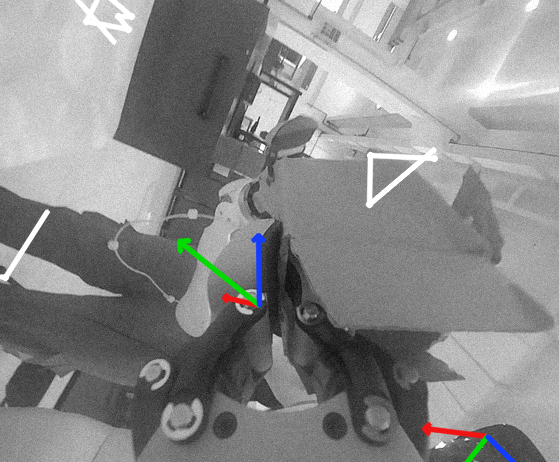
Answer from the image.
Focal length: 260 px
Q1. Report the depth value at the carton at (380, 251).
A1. 0.10 meters.

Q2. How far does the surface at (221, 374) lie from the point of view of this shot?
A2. 0.07 meters.

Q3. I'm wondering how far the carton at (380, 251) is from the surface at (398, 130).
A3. 7.31 meters.

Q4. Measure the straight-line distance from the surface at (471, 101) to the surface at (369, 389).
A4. 6.42 meters.

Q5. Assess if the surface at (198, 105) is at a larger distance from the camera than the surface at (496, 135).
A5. No.

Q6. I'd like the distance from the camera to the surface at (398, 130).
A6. 6.36 meters.

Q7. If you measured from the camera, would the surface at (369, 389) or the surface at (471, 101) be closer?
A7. The surface at (369, 389).

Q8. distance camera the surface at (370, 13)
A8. 5.46 meters.

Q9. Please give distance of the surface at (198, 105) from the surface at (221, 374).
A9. 0.64 meters.

